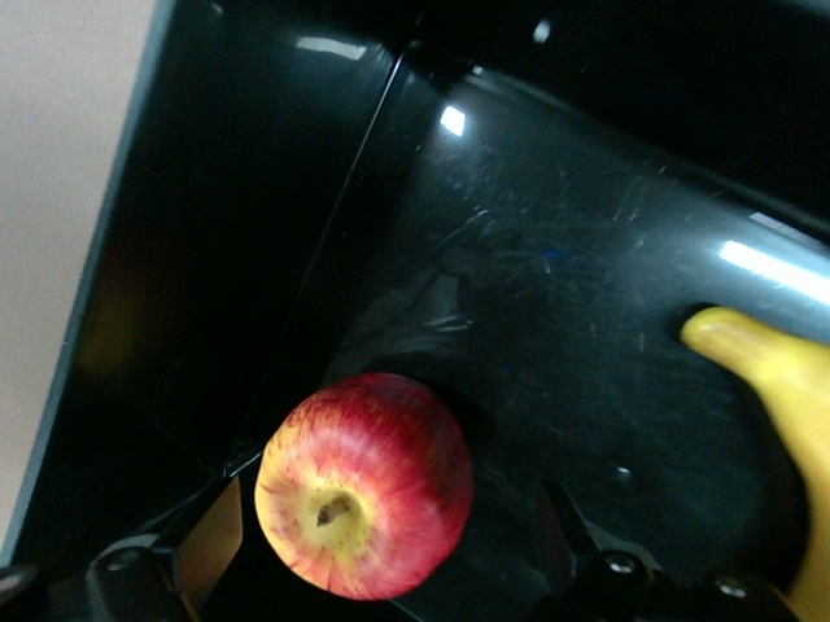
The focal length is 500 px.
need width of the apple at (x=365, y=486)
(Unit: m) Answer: 0.073 m
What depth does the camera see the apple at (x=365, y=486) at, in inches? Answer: 5.8 in
